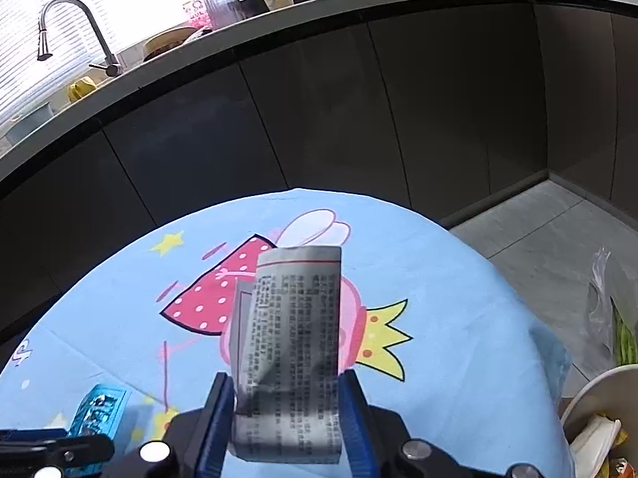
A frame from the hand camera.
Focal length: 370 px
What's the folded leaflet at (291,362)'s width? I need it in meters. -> 0.036 m
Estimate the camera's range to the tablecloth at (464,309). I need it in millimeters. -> 222 mm
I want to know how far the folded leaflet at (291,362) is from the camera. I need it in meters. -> 0.117 m
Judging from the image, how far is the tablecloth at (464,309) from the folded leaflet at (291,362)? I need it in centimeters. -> 15.6 cm
